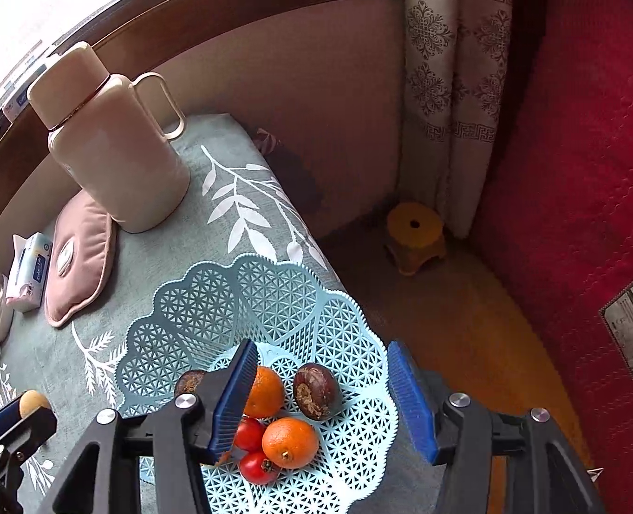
Pixel [287, 53] lies at roughly 47.2 cm from the camera.
Pixel [416, 207] is at a depth of 95.3 cm.
The range from the camera to pixel [194, 68] is 41.0 cm.
The depth of pixel [400, 155] is 87.3 cm.
